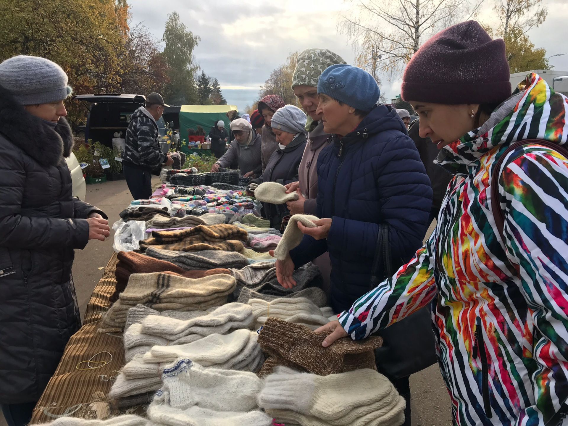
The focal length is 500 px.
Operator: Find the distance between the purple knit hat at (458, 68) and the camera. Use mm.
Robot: 1129 millimetres
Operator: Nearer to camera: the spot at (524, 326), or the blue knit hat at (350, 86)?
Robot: the spot at (524, 326)
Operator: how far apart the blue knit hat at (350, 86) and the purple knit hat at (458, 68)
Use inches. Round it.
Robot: 24 inches
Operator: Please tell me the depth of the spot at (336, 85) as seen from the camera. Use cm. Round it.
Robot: 173 centimetres
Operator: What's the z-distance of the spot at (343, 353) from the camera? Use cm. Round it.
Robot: 133 centimetres
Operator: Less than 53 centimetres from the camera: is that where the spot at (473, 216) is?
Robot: nope
